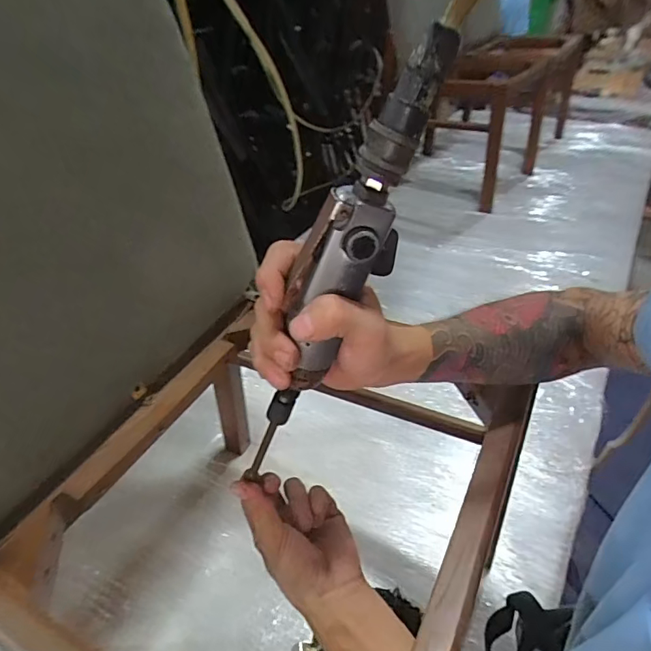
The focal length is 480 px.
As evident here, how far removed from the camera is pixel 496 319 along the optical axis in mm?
393

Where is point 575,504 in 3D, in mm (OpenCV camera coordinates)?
(426, 306, 812)

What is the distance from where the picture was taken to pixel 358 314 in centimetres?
27.2

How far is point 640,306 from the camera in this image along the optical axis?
1.162 ft

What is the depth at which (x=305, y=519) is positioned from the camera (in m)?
0.399

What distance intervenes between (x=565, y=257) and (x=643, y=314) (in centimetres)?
118.2

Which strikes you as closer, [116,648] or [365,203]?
[365,203]

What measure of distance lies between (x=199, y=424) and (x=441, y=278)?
0.788 metres

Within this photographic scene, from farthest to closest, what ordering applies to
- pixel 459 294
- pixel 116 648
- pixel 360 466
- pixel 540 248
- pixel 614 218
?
pixel 614 218
pixel 540 248
pixel 459 294
pixel 360 466
pixel 116 648

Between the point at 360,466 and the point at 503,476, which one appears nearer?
the point at 503,476

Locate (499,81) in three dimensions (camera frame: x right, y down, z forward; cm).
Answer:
(52.4, -73.4, 142.9)

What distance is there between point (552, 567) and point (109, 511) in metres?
0.719

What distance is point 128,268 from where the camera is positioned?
1.514ft

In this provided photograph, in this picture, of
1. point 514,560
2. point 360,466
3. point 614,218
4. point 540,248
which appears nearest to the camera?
point 514,560

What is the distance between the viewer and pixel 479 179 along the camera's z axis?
1.870 meters

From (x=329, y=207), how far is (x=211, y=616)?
2.256 feet

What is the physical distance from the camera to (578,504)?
813mm

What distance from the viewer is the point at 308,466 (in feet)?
2.883

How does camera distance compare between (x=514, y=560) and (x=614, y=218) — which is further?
(x=614, y=218)

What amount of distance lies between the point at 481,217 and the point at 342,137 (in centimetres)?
121.4

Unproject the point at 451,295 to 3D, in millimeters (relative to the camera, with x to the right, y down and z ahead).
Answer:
(348, -82, 1312)

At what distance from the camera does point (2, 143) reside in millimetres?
358

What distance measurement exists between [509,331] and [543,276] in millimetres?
1108
